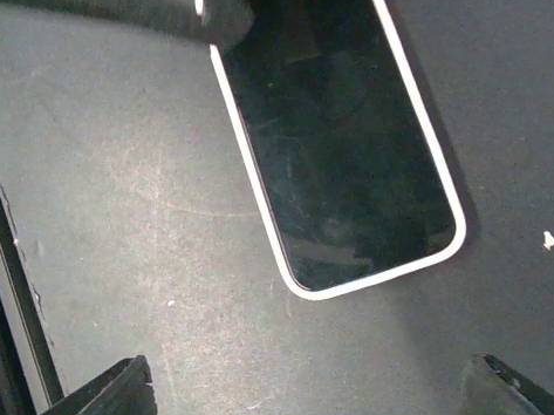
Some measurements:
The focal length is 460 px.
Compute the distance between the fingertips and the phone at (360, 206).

10.8 centimetres away.

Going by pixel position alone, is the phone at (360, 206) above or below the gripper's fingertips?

In the picture, the phone at (360, 206) is above the gripper's fingertips.

